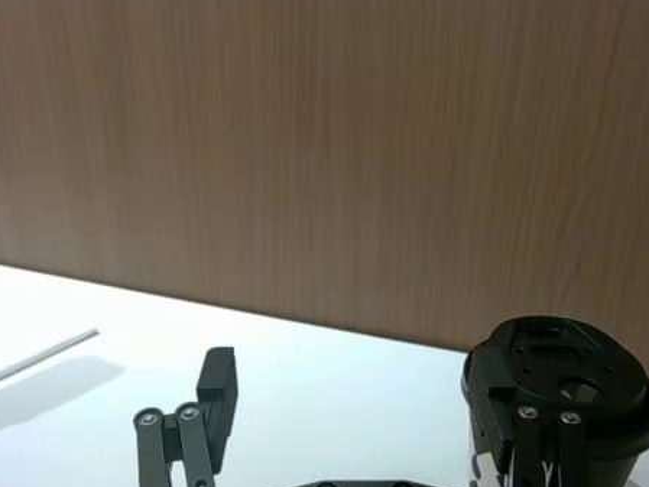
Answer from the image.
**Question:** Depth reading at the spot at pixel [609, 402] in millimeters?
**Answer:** 243 millimeters

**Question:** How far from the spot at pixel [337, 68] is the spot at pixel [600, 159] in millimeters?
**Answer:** 193 millimeters

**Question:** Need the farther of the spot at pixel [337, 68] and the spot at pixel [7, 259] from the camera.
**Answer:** The spot at pixel [7, 259]

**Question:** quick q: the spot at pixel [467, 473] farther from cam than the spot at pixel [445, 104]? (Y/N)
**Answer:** N

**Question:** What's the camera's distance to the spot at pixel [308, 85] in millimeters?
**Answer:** 427 millimeters

